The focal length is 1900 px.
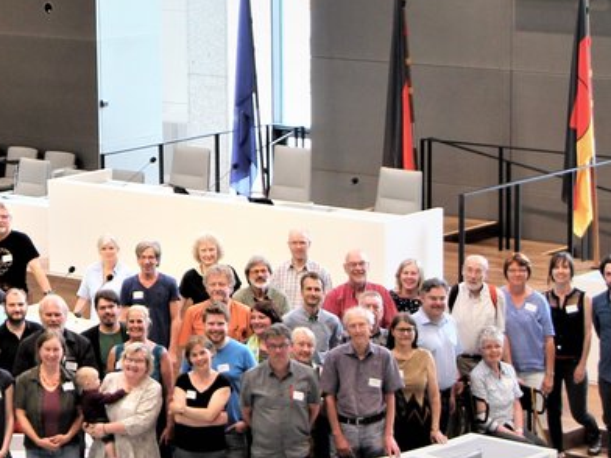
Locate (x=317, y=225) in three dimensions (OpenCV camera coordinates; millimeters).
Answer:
(83, -29, 14165)

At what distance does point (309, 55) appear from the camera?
64.7ft

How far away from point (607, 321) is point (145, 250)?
8.68ft

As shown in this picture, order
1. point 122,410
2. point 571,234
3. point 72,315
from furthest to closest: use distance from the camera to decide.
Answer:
point 571,234 → point 72,315 → point 122,410

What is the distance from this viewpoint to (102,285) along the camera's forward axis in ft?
38.6

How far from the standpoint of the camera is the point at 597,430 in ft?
37.9

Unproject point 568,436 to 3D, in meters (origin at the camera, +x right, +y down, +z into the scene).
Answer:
(1.58, 1.26, 11.74)

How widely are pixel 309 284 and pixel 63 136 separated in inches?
358

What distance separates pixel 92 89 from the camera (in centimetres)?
1906

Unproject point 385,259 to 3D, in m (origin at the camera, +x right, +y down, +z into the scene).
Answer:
(0.58, 0.22, 13.92)

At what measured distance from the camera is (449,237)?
17053 millimetres

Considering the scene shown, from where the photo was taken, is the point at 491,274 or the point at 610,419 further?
the point at 491,274

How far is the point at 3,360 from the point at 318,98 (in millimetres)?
8747

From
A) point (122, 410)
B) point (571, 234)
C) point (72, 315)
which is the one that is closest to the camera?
point (122, 410)

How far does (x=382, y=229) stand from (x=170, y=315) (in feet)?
9.96

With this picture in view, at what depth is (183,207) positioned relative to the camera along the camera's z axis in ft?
50.4

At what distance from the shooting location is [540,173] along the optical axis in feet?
56.9

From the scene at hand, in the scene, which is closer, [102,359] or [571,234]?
[102,359]

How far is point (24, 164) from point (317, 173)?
2948 mm

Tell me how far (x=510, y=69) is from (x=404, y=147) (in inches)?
80.0

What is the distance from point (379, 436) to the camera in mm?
10050

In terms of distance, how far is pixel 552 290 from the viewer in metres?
11.1

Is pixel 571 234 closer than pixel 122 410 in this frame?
No
